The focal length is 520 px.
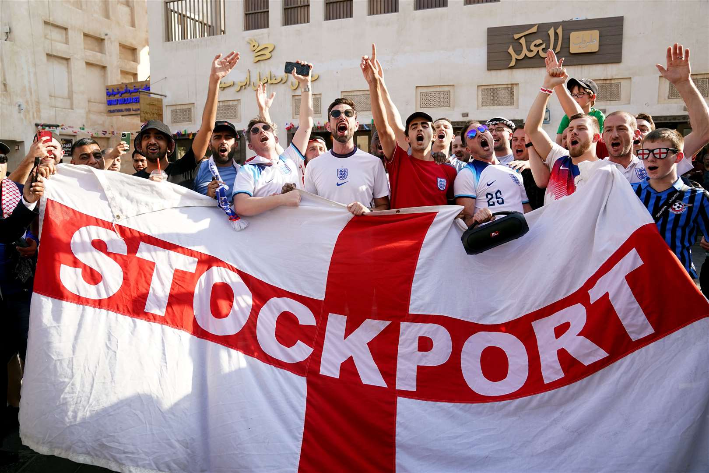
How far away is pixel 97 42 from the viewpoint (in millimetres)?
21234

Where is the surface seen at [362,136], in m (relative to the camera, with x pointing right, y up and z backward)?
(0.23, 2.88, -15.05)

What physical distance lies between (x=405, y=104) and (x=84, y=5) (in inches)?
564

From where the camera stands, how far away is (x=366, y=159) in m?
3.77

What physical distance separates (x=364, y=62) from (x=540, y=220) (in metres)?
1.84

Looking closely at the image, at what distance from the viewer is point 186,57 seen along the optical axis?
17141 millimetres

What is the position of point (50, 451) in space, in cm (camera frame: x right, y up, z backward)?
(-164, -116, -281)

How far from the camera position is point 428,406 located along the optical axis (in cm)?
275

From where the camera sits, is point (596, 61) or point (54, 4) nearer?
point (596, 61)

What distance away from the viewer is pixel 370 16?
14.8 metres

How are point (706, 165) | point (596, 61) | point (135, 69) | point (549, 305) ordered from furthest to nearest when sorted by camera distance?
1. point (135, 69)
2. point (596, 61)
3. point (706, 165)
4. point (549, 305)

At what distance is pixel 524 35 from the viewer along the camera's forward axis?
13523 millimetres

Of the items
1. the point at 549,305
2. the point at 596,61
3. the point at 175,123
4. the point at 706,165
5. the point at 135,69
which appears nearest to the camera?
the point at 549,305

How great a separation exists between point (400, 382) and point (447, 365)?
273 millimetres

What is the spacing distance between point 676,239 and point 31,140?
20039mm

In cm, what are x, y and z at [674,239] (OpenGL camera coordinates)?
(185, -2, -302)

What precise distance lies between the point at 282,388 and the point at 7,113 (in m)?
19.4

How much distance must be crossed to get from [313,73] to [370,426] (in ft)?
45.9

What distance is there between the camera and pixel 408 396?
2785 mm

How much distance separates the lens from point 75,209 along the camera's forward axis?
320 centimetres

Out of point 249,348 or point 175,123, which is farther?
point 175,123

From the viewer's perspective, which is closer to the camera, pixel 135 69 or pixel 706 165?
pixel 706 165

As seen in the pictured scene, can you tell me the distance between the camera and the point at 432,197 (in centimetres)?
364
